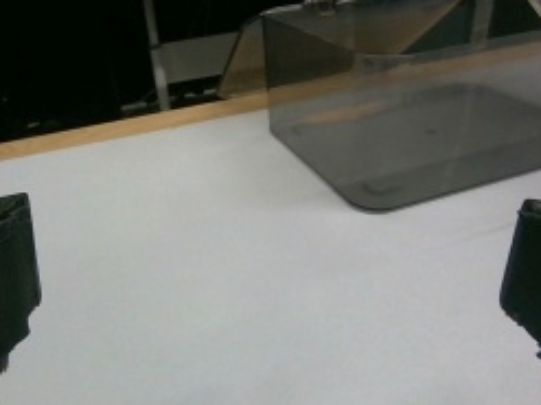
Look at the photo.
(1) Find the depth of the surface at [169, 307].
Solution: It's 24.1cm away.
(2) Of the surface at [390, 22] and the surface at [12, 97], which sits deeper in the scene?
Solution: The surface at [12, 97] is deeper.
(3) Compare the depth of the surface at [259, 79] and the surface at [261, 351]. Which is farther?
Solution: The surface at [259, 79] is further.
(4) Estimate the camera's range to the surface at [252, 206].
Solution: Looks like 31.8cm.
